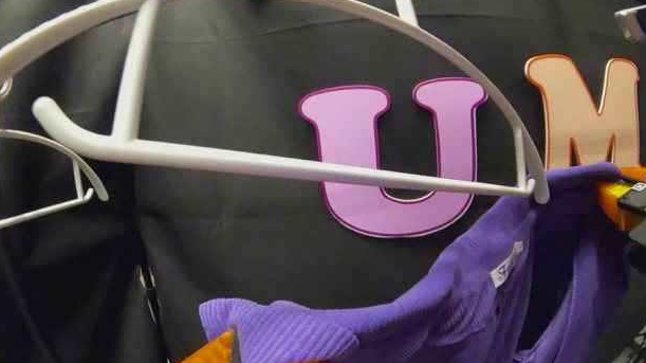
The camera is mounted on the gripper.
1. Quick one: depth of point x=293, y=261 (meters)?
Around 0.548 meters
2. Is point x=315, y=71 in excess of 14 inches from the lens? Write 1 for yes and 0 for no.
1
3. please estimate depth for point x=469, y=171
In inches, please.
Around 20.5 inches
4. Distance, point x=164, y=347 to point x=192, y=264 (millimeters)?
Around 215 millimeters
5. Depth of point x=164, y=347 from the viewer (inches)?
Around 20.8 inches
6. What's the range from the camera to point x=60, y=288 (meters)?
Around 0.357 meters
